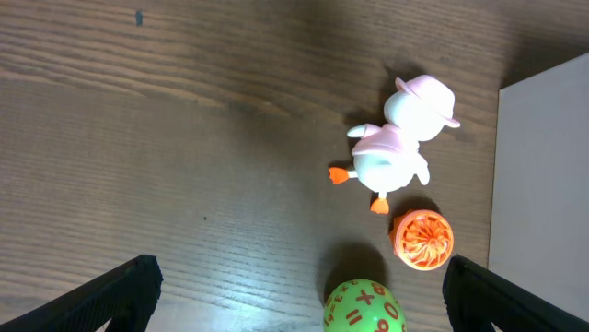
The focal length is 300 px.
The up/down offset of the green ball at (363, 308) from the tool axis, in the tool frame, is 11.8 centimeters down.
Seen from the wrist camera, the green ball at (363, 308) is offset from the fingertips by 5.0 centimeters to the right.
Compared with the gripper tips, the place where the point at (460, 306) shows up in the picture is lower.
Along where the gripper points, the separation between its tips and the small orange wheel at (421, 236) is 13.4 centimeters.
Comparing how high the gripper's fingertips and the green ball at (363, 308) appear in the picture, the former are higher.
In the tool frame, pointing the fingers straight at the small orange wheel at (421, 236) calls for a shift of 10.9 centimeters to the right and 9.5 centimeters down.
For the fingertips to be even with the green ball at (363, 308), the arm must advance 8.0 centimeters.
